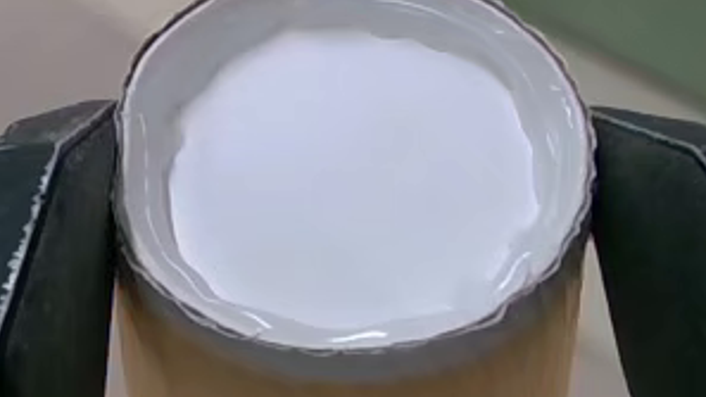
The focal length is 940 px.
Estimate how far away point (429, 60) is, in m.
0.108
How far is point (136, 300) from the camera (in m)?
0.095
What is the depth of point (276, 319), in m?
0.085
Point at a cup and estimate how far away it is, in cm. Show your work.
Location: (360, 148)
Edges: (122, 245), (581, 259)
Apparent size = √((581 − 122)² + (259 − 245)²) = 459 px
True size ≈ 4.5 cm
Distance from the camera = focal length × true size ÷ apparent size = 940 × 4.5 ÷ 459 = 9.2 cm
